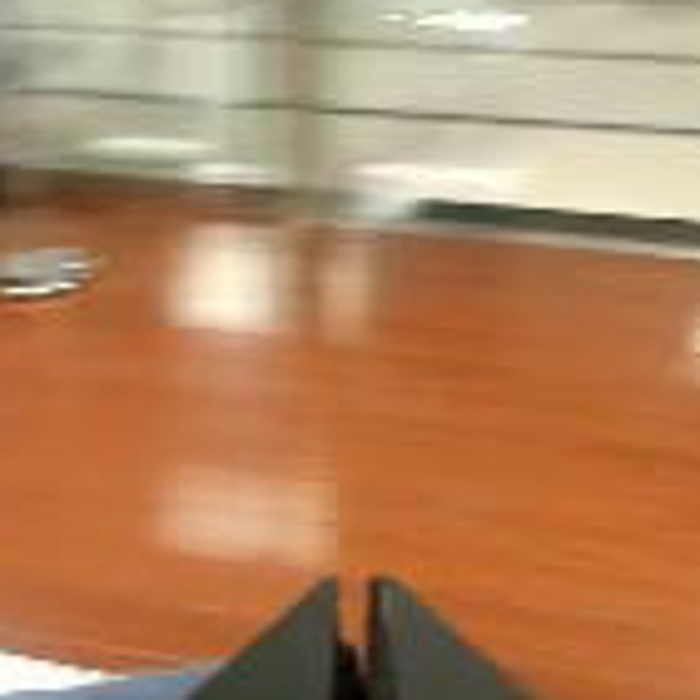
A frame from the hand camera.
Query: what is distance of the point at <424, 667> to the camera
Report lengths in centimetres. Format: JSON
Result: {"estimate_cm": 15.3}
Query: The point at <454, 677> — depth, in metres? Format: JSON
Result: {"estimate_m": 0.150}
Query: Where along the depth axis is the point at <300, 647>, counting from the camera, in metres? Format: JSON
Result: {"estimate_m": 0.158}
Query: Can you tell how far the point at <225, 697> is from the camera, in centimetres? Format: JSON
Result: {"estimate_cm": 14.0}
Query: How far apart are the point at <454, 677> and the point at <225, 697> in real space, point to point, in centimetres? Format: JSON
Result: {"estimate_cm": 3.1}
